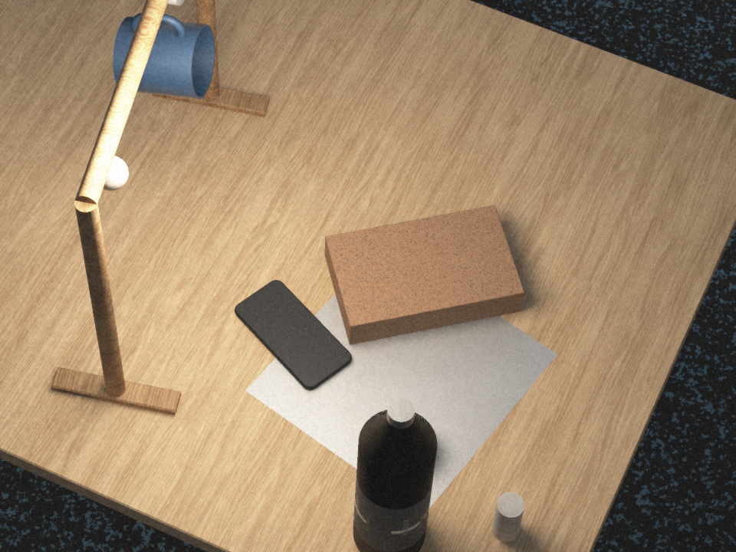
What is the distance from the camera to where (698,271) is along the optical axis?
8.401 ft

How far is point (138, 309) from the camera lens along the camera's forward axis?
250.2cm

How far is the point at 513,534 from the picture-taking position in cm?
232.9

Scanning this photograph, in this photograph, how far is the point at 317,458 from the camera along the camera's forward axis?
239.5 centimetres

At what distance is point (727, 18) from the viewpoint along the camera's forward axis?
145.01 inches

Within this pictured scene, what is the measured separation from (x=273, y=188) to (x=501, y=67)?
382 millimetres

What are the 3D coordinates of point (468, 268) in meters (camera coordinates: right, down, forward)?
(0.130, -0.009, 2.495)

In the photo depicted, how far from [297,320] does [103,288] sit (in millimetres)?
358

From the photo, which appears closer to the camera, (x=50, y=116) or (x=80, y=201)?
(x=80, y=201)

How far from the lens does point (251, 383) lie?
2.448 metres

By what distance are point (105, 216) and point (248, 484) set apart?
0.442 meters

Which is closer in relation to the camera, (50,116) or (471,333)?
(471,333)

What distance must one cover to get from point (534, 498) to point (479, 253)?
33.6cm

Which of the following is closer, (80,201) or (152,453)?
(80,201)

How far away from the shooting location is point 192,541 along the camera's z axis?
7.703 feet

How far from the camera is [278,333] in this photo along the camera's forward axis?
2.480 m

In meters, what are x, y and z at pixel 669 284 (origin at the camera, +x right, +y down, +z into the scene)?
(0.397, 0.012, 2.548)
